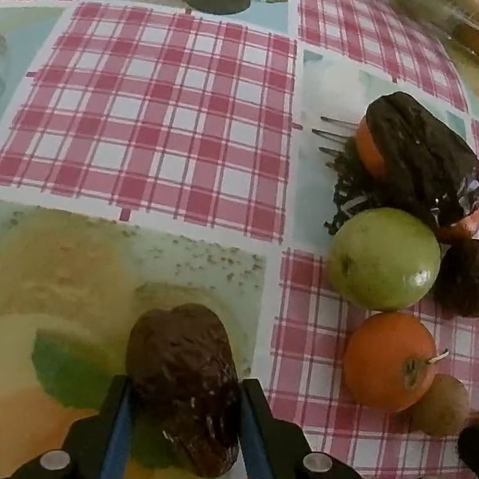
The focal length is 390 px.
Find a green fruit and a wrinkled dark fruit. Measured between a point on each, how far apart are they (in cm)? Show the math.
Green fruit: at (383, 256), depth ≈ 11.6 cm
Wrinkled dark fruit: at (180, 364), depth ≈ 10.0 cm
Offset in the image plane ≈ 7.4 cm
Depth offset = 11.6 - 10.0 = 1.6 cm
Total distance = sqrt(offset in the image plane^2 + depth offset^2) = sqrt(7.4^2 + 1.6^2) = 7.6 cm
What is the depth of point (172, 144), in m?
0.151
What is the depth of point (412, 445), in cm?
13.1
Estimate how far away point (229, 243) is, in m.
0.143
